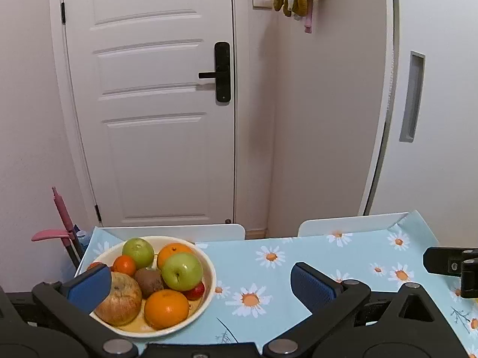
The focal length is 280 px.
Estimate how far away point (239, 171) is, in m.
1.416
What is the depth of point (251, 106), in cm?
123.4
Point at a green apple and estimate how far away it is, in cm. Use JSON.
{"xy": [182, 270], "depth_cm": 35.3}
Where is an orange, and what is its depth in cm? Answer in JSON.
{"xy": [167, 307], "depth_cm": 33.4}
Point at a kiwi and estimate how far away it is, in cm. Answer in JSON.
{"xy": [149, 280], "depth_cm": 37.3}
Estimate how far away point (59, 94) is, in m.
1.158
